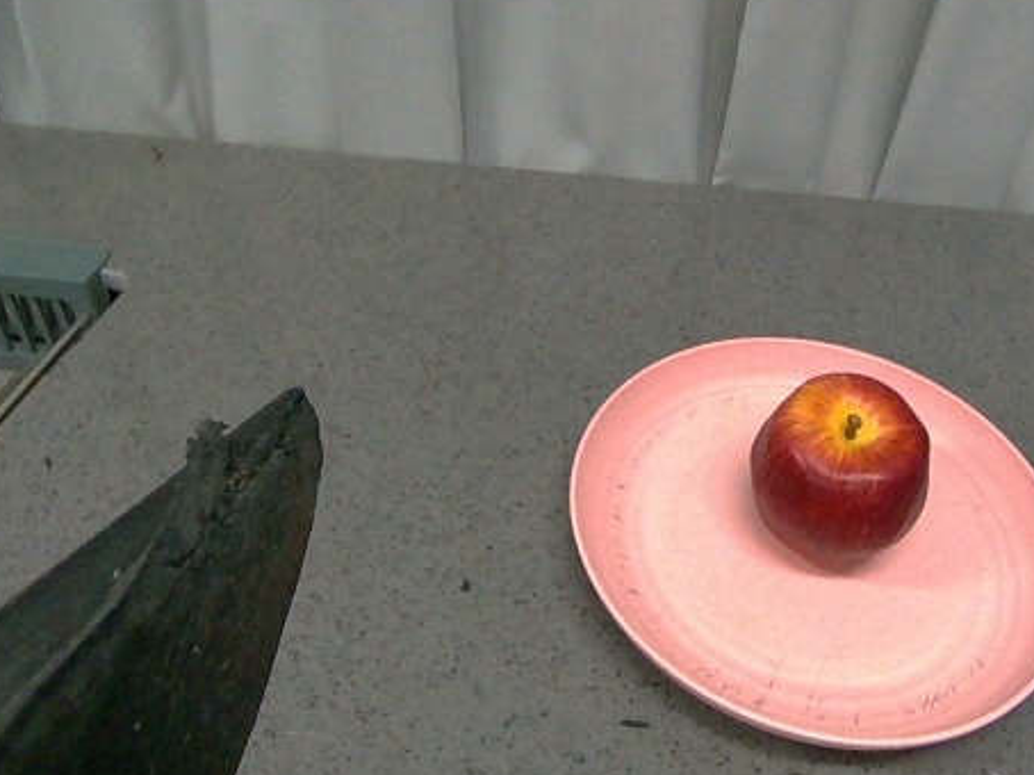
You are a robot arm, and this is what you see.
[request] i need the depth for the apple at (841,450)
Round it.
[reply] 39 centimeters
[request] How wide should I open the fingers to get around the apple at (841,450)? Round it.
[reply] 8 centimeters
